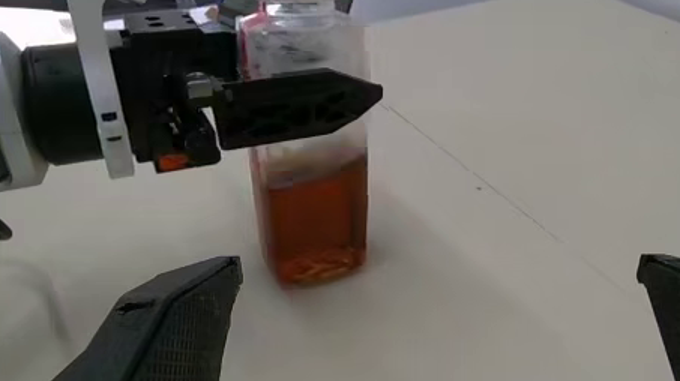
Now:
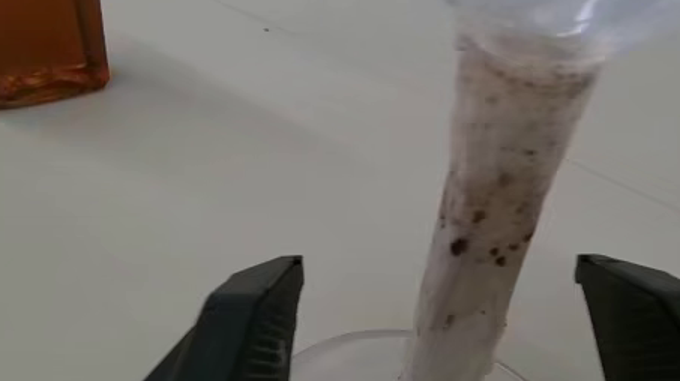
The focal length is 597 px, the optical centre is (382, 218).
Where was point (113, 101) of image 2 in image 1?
[371, 281]
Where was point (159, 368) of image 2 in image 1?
on the gripper
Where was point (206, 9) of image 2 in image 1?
[427, 155]
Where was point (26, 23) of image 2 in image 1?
[318, 234]
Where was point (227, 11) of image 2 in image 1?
[444, 157]
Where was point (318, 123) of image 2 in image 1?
[516, 309]
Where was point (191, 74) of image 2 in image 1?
[419, 244]
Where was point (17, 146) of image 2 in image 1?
[311, 324]
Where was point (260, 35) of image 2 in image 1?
[471, 191]
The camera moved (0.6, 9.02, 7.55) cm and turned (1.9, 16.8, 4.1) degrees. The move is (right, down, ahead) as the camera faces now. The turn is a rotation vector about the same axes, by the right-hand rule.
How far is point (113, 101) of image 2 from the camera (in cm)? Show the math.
Same point in image 1: (371, 281)
Lens distortion: small
Without the rotation = (371, 281) rotated by (-1.9, -16.8, -4.1) degrees = (195, 312)
Shift in y = 312 − 101 = 211 px
Pixels from centre = 312 − 218 = 94 px
Depth = (focal length × move down − pixels from centre × move ahead) / shift = (597 × 9.02 − 94 × 7.55) / 211 = (5384.94 − 709.7) / 211 = 4675.24 / 211 = 22.2 cm
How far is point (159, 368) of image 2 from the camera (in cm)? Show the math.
Same point in image 1: it moves with the camera, so can't triangulate
Depth by eye ≈ 6.7 cm
